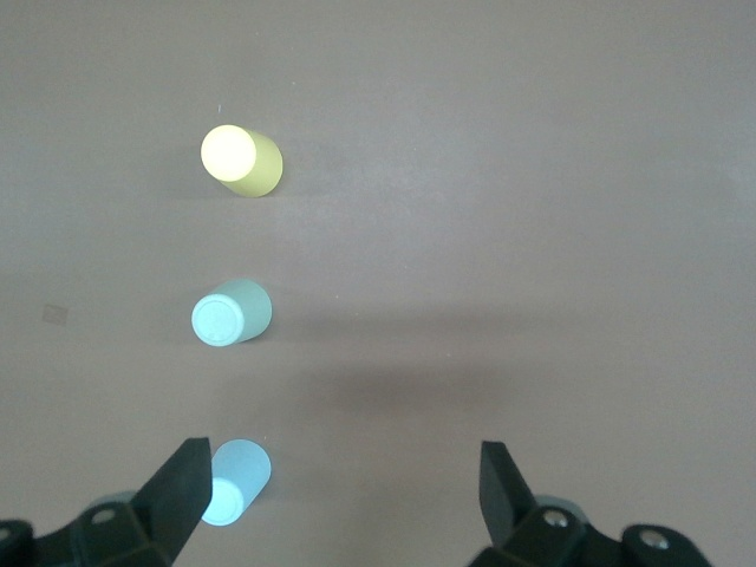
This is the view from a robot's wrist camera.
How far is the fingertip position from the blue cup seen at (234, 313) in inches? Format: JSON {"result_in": 13.6}
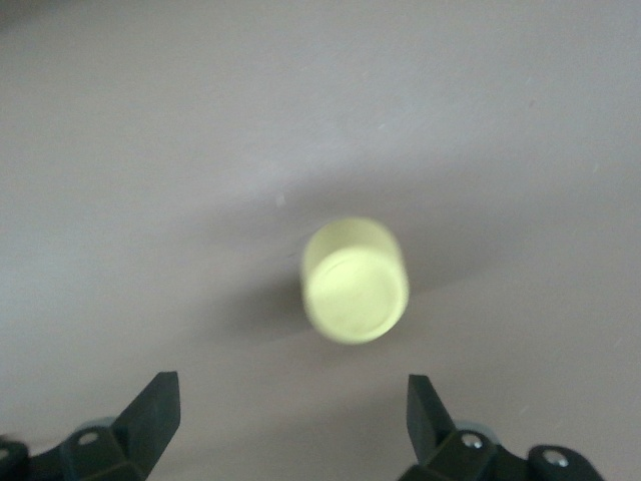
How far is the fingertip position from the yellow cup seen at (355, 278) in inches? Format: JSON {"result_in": 2.8}
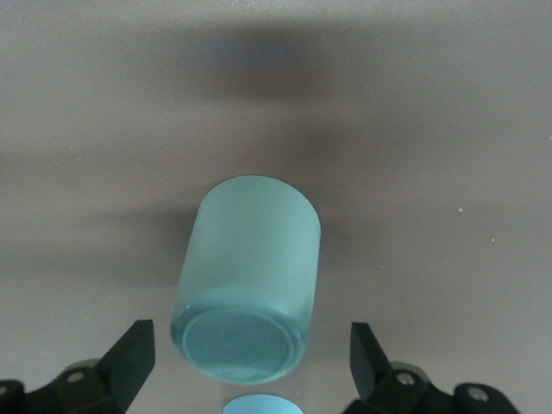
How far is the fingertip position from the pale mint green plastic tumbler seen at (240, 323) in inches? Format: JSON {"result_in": 1.6}
